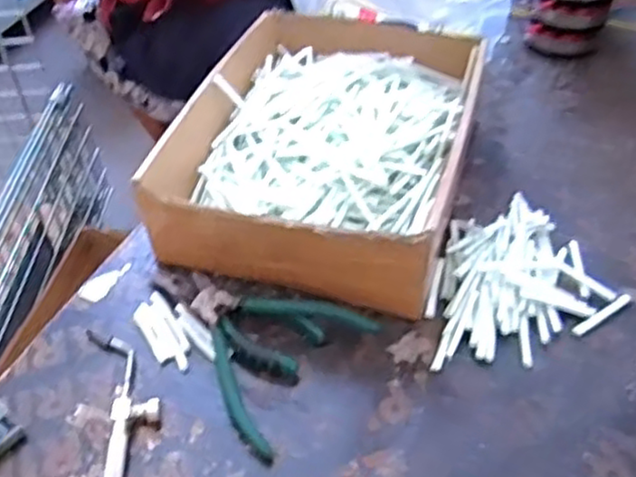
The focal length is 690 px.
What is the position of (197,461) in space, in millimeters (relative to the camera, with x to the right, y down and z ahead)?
(-80, 147, 466)

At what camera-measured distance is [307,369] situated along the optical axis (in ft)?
1.689

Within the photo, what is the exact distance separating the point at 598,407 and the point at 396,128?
11.25 inches

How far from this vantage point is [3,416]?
1.578ft

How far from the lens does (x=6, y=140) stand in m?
1.236

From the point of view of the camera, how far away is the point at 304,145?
646 mm

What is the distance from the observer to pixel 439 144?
625 mm

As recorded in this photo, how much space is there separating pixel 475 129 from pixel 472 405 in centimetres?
32.5

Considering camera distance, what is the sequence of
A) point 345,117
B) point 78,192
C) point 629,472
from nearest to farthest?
point 629,472, point 345,117, point 78,192

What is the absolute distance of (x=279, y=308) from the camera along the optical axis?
1.758 ft

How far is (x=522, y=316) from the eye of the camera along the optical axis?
1.763 ft

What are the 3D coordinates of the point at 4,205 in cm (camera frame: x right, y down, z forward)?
(-44.0, -4.6, 96.0)

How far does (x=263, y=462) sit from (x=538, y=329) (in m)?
0.227

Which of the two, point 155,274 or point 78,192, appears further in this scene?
point 78,192

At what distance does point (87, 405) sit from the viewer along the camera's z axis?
0.495 m

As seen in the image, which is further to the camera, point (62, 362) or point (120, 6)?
point (120, 6)

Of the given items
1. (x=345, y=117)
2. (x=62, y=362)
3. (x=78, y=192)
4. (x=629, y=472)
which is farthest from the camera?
(x=78, y=192)

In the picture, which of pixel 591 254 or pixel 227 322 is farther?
pixel 591 254

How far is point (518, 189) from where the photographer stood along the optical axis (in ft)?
2.142

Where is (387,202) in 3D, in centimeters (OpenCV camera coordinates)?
(6.0, -3.2, 60.1)

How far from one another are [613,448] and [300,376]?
0.212 metres

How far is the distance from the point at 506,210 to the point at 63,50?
33.77 inches

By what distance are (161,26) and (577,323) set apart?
2.434 feet
